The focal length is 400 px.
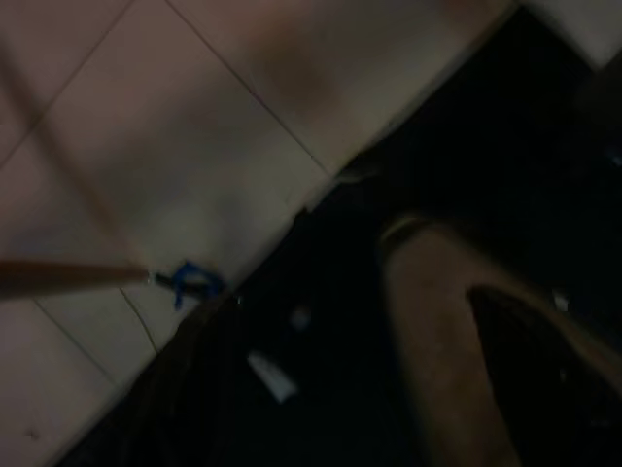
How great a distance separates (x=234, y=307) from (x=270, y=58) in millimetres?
456

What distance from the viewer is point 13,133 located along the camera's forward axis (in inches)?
21.84

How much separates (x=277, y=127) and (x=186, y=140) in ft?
0.41

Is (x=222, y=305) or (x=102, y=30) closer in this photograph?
(x=222, y=305)

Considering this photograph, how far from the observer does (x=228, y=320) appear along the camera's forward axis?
9.8 cm

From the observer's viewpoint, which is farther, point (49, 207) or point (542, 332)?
point (49, 207)

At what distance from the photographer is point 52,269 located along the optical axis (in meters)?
0.41

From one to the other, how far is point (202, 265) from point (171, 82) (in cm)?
24.5

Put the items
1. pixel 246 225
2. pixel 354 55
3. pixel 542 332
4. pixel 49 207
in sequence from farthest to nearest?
pixel 49 207 → pixel 246 225 → pixel 354 55 → pixel 542 332

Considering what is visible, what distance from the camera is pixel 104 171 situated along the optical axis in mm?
550

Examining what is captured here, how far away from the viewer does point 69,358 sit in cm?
62.8

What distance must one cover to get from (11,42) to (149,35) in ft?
0.64

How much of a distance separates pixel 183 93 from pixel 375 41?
25.2cm

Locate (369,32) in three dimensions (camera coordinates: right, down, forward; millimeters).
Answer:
(64, -239, 473)

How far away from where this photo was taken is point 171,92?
516mm

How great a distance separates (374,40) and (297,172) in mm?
183

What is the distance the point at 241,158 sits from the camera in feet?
1.70

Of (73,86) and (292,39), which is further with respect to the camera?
(73,86)

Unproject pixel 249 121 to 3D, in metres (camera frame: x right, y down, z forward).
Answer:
(-0.086, -0.143, 0.509)

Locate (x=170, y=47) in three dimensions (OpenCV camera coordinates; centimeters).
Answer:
(-18.6, -23.7, 50.5)

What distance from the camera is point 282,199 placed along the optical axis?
0.51m

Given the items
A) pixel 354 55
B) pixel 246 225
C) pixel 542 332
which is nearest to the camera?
pixel 542 332

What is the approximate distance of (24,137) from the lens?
0.56 meters
